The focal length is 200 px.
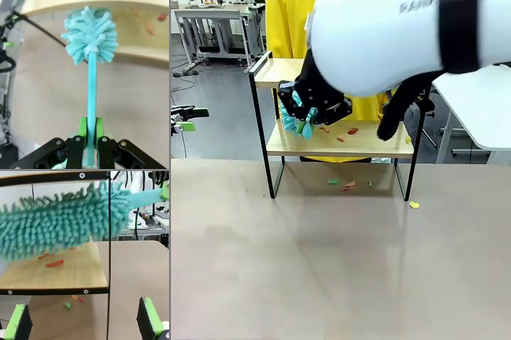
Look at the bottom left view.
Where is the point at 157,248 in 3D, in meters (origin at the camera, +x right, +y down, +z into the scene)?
(0.368, -0.034, 0.963)

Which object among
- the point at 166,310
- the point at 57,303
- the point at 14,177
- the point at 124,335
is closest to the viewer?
the point at 14,177

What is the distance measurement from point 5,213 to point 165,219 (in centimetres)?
217.4

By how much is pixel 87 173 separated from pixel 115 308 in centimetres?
37.6

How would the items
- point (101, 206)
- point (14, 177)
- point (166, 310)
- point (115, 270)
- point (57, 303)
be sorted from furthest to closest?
1. point (115, 270)
2. point (57, 303)
3. point (166, 310)
4. point (101, 206)
5. point (14, 177)

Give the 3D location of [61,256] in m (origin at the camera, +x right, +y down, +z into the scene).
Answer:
(-0.051, 0.002, 0.453)

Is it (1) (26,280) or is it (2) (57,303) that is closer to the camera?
(1) (26,280)

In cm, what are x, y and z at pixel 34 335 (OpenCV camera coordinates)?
(-11.3, 18.7, 42.9)

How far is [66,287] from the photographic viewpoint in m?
0.32

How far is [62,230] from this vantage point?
314 millimetres

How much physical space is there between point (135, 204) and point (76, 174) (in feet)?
0.47

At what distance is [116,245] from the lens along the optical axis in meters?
1.03

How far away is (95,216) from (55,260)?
0.16m

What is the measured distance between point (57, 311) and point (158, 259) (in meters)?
0.52

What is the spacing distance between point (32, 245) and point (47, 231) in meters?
0.03

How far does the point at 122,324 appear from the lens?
0.46m

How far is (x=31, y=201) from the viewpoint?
315 millimetres

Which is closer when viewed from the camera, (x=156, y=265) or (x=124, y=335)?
(x=124, y=335)

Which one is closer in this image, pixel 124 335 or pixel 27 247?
pixel 27 247

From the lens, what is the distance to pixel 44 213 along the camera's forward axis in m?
0.31

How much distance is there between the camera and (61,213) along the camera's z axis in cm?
31.0

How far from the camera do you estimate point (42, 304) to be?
556 mm

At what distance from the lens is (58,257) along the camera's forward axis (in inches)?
17.65
